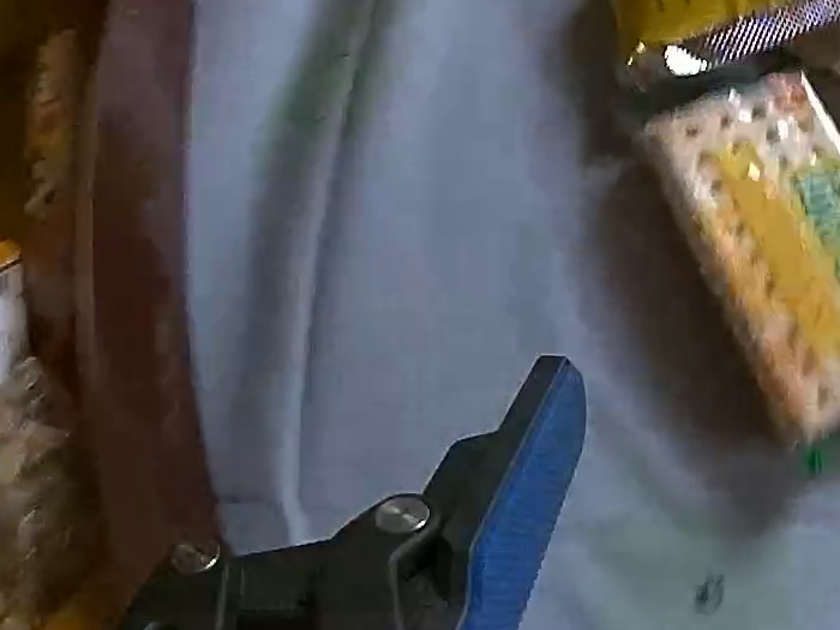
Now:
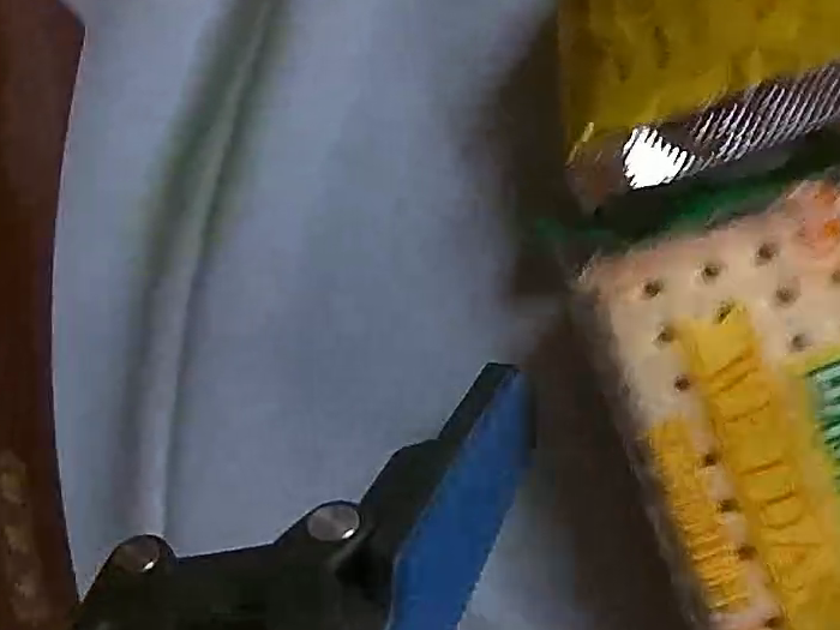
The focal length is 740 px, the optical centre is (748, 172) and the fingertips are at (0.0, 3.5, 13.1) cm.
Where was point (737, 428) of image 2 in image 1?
[754, 211]
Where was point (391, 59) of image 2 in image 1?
[482, 13]
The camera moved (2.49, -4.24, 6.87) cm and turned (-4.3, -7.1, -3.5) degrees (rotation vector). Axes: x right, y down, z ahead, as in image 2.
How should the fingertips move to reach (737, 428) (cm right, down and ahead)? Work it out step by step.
Same point in image 1: (754, 211)
Lens distortion: small
Without the rotation = (754, 211) rotated by (4.3, 7.1, 3.5) degrees = (845, 159)
Parallax in y = 159 - 428 = -269 px
Pixels from centre = 159 - 172 = -13 px
Depth = (focal length · move down - pixels from centre · move ahead) / parallax = (740 · (-4.24) - (-13) · 6.87) / (-269) = (-3137.6 - (-89.31)) / (-269) = -3048.29 / (-269) = 11.3 cm
Right of the camera ≈ -0.2 cm
Down from the camera ≈ 4.1 cm
From the fingertips = (right, down, depth) - fingertips = (-0.2, 4.1, 11.3) - (0.0, 3.5, 13.1) = (-0.2, 0.6, -1.8) cm
Would closing now pinch that exact spot? yes
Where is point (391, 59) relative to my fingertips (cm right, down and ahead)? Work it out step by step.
Same point in image 1: (482, 13)
Lens distortion: large, but it has little effect on this depth
Without the rotation = (482, 13) rotated by (4.3, 7.1, 3.5) degrees = (589, -53)
Parallax in x = 589 - 391 = 198 px
Pixels from centre = 589 - 748 = -159 px
Depth = (focal length · move right - pixels from centre · move ahead) / parallax = (740 · 2.49 - (-159) · 6.87) / 198 = (1842.6 - (-1092.33)) / 198 = 2934.93 / 198 = 14.8 cm
Right of the camera ≈ -7.9 cm
Down from the camera ≈ -2.5 cm
From the fingertips = (right, down, depth) - fingertips = (-7.9, -2.5, 14.8) - (0.0, 3.5, 13.1) = (-7.9, -6.0, 1.7) cm
Would closing now pinch that exact spot? no
